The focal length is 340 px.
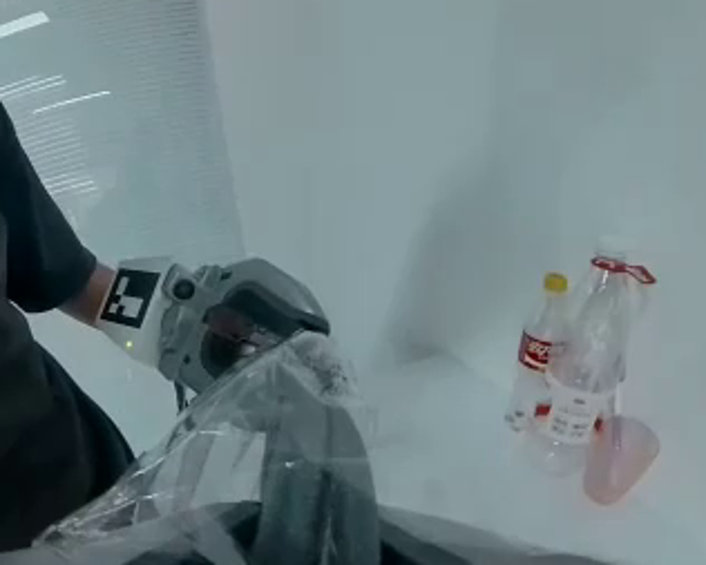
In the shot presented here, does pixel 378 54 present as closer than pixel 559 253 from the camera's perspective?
No

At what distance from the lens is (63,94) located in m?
0.858

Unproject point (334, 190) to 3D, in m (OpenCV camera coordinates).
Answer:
(-0.042, -0.215, 0.789)

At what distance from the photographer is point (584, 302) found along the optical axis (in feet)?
1.258

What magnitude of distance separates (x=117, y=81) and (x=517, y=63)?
120.2 cm

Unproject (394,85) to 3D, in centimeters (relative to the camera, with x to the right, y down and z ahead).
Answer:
(7.7, -34.0, 56.2)

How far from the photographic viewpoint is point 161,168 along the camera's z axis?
1069mm

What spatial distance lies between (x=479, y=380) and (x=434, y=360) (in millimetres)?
108

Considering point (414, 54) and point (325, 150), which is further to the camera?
point (325, 150)

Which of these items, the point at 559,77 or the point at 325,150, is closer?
the point at 559,77

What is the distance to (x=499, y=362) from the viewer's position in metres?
0.549

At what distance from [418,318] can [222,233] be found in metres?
0.863

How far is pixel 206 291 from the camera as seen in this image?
25.2 centimetres

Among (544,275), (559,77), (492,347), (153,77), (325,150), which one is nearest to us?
(559,77)

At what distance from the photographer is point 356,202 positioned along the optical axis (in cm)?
73.7

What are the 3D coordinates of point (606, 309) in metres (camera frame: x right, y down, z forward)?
(0.294, 0.022, 0.353)

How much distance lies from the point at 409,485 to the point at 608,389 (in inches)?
11.06

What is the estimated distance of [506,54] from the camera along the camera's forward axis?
407 millimetres

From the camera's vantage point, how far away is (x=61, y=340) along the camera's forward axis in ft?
3.256

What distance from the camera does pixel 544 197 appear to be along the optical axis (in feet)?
1.383

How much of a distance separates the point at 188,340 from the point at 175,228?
41.85 inches

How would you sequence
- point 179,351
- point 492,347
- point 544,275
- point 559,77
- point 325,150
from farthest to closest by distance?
point 325,150
point 492,347
point 544,275
point 559,77
point 179,351

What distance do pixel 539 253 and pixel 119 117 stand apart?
127.8cm
